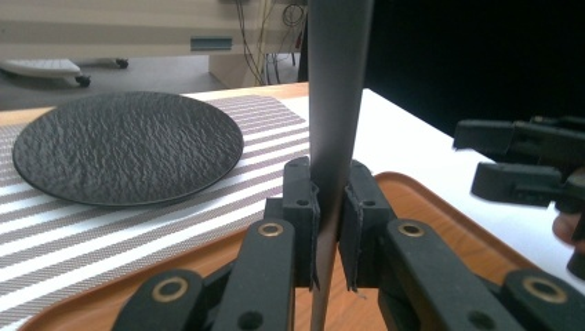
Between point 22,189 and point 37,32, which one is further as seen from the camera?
point 37,32

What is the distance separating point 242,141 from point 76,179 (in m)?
0.159

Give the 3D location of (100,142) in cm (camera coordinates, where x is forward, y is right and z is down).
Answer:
(31.1, -20.2, -2.3)

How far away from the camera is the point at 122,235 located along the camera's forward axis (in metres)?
0.239

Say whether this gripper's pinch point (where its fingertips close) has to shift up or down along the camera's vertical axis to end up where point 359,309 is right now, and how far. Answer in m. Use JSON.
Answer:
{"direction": "down", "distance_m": 0.102}

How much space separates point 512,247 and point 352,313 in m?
0.212

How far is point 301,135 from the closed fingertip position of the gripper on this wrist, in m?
0.313

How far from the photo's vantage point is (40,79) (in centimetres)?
158.5

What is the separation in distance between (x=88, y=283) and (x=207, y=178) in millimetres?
121

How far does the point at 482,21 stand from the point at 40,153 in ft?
3.544

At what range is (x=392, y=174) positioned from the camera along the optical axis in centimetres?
36.4

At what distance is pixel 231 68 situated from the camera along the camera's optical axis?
188.0 centimetres

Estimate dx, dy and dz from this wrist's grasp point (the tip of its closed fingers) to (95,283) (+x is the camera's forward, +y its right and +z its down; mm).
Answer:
(91, -146, 74)

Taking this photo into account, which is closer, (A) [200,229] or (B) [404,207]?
(A) [200,229]

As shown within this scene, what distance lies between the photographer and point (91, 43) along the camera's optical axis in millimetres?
1177

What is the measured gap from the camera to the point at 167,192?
26.1 cm

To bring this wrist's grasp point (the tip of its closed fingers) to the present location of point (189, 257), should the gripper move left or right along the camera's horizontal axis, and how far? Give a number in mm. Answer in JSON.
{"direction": "left", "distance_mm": 87}

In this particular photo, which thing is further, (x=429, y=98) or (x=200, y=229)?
(x=429, y=98)

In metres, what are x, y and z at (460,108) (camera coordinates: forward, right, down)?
(0.954, 0.534, -0.181)

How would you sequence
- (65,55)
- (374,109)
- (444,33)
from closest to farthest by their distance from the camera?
(374,109) < (444,33) < (65,55)

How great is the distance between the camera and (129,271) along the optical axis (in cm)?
21.7

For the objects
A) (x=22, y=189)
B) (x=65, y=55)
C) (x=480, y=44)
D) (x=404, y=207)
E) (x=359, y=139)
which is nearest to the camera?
(x=22, y=189)

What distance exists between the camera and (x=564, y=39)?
692 millimetres

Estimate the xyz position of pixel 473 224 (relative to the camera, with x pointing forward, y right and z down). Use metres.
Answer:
(0.317, 0.192, 0.063)

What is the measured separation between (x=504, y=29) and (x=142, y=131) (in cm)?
95.2

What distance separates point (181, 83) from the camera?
6.143 feet

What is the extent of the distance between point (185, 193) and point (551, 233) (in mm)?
405
